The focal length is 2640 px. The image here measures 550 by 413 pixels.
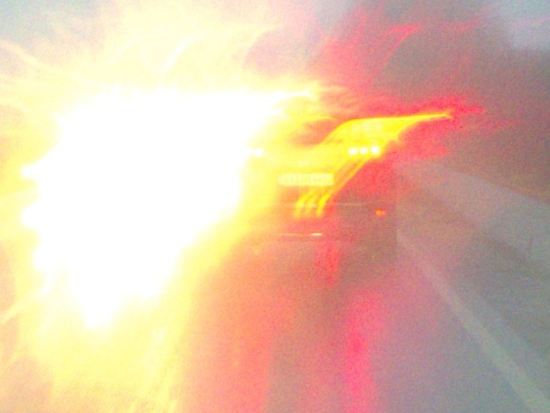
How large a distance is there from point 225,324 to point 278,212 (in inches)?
44.6

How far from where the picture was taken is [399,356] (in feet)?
80.1

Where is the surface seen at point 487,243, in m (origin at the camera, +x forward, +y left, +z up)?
(24.29, -1.95, -0.34)

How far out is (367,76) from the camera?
24.3 meters

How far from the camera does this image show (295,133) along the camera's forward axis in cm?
2433

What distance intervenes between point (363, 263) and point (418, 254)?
0.52 m

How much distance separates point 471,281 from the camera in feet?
76.2

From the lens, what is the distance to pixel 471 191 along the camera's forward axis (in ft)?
79.7

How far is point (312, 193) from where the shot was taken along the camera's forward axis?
79.7 feet

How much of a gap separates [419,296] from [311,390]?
132cm

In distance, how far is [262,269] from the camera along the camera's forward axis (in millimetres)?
24388

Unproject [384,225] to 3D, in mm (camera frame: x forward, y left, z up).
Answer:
(24338, -1009, -171)

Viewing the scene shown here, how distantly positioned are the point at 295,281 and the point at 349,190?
3.21 feet

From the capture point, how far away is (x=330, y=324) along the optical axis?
2438cm

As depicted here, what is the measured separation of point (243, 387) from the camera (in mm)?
24395

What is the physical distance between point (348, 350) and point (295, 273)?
0.86m

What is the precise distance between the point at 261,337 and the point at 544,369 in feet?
30.2

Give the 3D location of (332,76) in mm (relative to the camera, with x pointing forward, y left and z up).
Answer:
(24321, -530, 1191)
